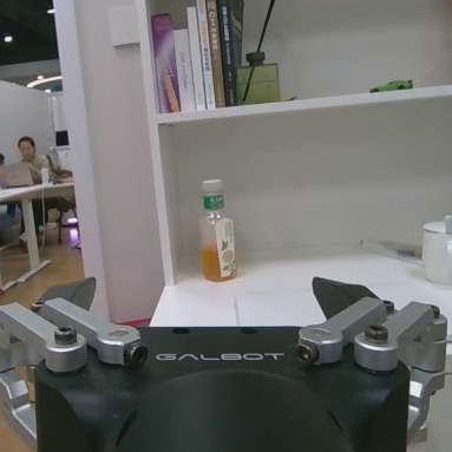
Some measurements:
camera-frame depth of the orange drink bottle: 92cm
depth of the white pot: 78cm
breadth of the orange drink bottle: 7cm
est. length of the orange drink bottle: 21cm
